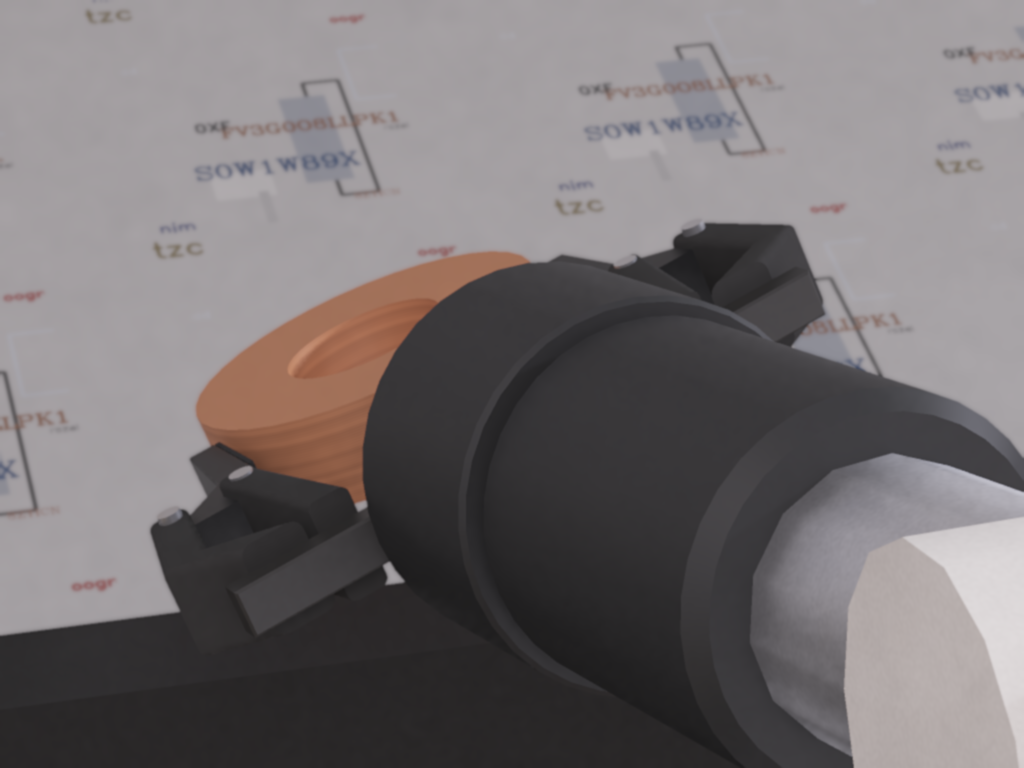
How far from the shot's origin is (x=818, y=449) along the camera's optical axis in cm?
49.4

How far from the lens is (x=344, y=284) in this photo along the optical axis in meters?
2.335

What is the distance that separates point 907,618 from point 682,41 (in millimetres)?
2164

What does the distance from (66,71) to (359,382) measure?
1874 millimetres

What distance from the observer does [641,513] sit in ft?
1.668

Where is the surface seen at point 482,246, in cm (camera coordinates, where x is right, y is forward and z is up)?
(-2.0, 237.5, 9.2)

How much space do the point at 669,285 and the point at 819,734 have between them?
0.157 meters

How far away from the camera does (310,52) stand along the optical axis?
2.535 m

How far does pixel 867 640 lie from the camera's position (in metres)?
0.445

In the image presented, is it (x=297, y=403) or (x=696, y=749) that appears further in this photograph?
(x=696, y=749)

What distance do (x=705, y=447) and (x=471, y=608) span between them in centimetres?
8.3

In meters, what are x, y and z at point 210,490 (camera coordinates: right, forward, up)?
(-0.056, 0.659, -0.020)

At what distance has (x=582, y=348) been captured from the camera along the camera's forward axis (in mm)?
558

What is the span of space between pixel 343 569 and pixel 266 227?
1.782 m

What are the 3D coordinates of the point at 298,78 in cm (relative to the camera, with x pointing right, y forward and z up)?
(-15.1, 251.0, 21.7)

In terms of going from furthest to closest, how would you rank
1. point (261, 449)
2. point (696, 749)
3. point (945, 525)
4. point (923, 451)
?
point (696, 749) → point (261, 449) → point (923, 451) → point (945, 525)

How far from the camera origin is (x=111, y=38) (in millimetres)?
2533

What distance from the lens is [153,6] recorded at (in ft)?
8.421

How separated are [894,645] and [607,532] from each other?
0.287 ft

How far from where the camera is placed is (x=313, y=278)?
2337mm

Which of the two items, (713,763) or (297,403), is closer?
(297,403)

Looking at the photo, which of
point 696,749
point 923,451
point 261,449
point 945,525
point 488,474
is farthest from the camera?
point 696,749

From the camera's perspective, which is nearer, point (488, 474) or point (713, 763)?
point (488, 474)
